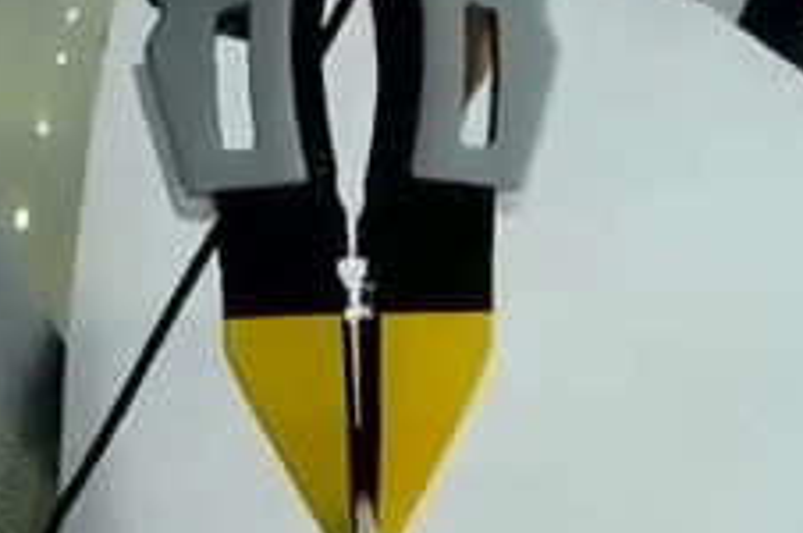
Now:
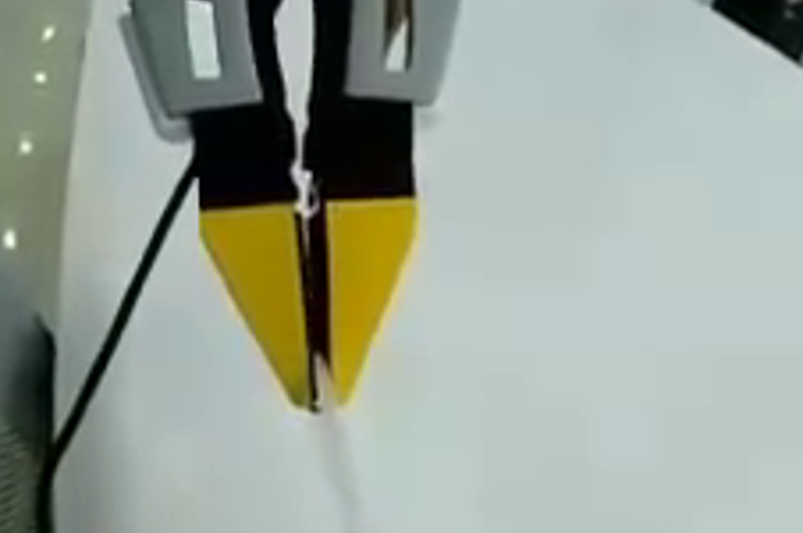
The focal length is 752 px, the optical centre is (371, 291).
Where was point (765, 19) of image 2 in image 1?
[790, 39]
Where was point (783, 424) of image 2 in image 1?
[794, 461]
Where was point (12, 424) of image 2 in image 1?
[15, 425]
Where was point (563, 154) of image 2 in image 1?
[586, 171]
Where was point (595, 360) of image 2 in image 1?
[610, 388]
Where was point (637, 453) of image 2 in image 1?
[648, 485]
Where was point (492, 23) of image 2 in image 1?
hidden
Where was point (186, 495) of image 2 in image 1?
[190, 512]
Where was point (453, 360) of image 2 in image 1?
hidden
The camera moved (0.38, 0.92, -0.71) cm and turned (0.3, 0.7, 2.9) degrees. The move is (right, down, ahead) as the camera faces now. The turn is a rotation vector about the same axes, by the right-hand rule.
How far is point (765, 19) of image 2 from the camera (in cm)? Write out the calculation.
Match in image 1: (790, 39)
Lens distortion: too large to triangulate
Depth by eye ~ 231.1 cm
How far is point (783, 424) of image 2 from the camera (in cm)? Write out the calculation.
Match in image 1: (794, 461)
Lens distortion: too large to triangulate
Depth by eye ~ 37.3 cm
